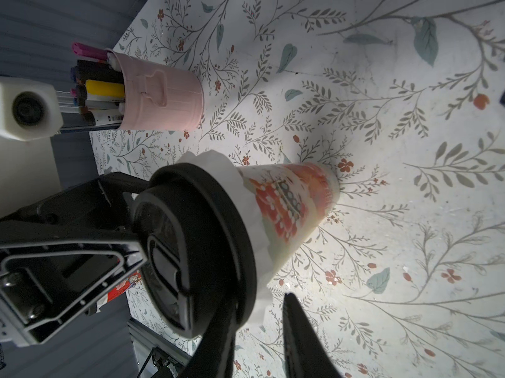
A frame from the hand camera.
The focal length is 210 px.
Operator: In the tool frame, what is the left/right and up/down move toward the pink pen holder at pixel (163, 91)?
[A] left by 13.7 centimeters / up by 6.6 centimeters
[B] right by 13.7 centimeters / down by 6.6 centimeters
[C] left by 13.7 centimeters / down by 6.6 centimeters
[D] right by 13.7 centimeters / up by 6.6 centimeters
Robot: A
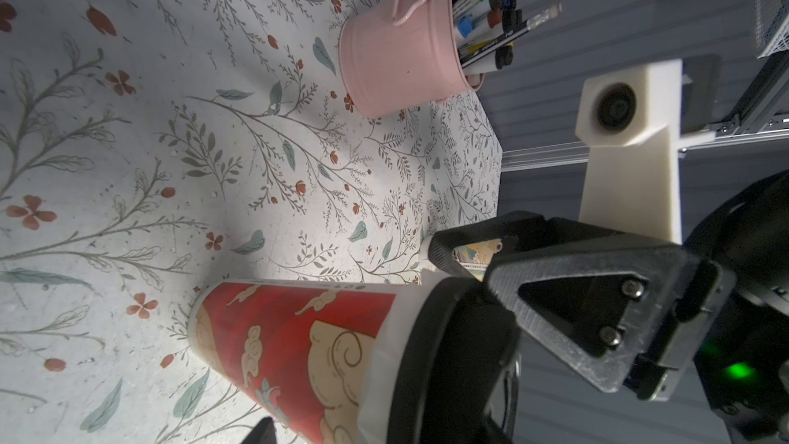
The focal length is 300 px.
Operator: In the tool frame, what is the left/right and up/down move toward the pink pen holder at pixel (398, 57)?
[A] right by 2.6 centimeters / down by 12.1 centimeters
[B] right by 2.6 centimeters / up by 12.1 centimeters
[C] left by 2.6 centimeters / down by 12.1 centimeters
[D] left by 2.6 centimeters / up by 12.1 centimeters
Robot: B
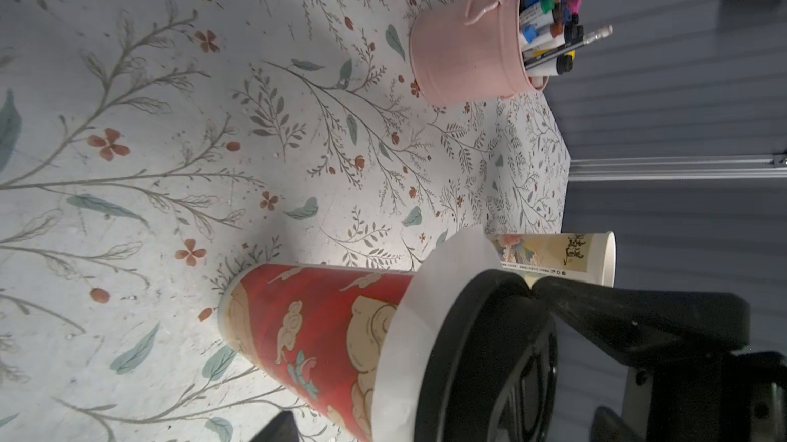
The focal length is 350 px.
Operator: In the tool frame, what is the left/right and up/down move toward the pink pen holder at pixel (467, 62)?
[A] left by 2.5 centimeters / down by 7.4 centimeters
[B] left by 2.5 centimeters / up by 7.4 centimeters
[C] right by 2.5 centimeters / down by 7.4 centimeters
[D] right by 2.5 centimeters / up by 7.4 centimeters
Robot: D
